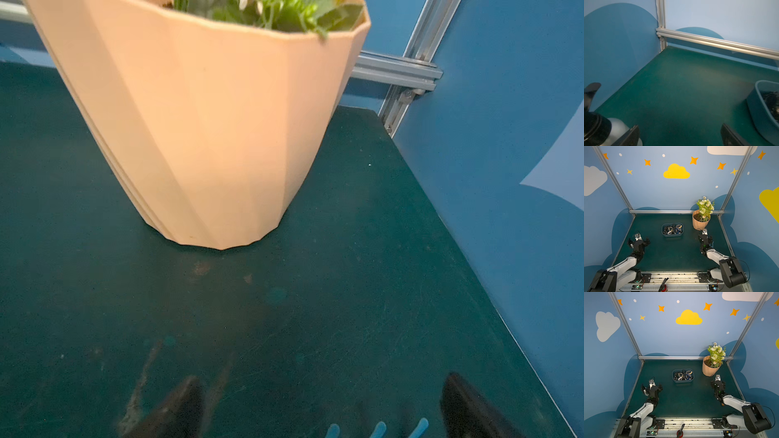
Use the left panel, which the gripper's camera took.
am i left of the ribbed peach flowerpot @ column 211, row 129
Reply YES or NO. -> NO
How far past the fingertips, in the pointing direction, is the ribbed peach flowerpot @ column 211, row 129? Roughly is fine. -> Approximately 9 centimetres.
